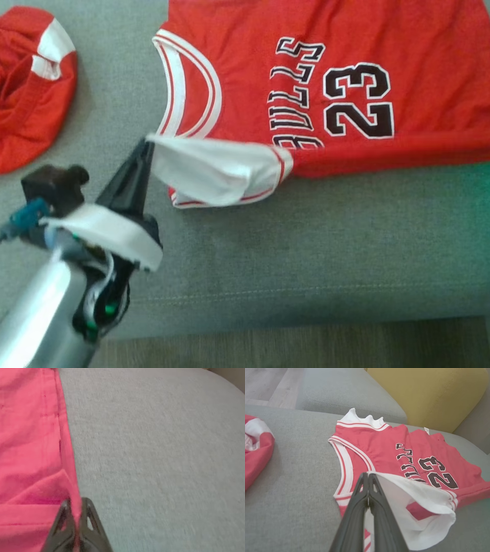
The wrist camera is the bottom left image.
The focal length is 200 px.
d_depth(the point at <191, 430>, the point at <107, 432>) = 4.8 cm.
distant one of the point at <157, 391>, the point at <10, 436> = The point at <157, 391>.
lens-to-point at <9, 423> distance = 18.3 cm.
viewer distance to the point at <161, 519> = 18.7 cm.
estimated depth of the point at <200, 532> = 19.3 cm.
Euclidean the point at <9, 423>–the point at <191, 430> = 20.9 cm.
